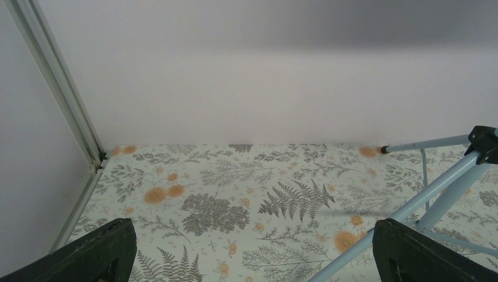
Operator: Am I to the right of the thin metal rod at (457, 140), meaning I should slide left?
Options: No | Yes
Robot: No
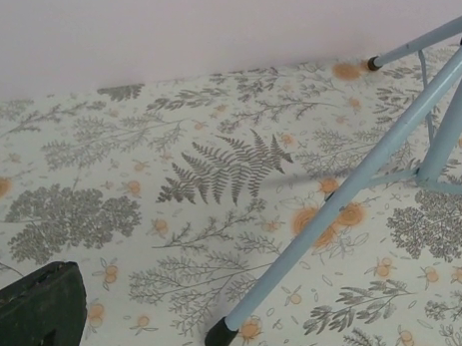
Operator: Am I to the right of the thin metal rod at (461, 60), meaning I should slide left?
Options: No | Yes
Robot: No
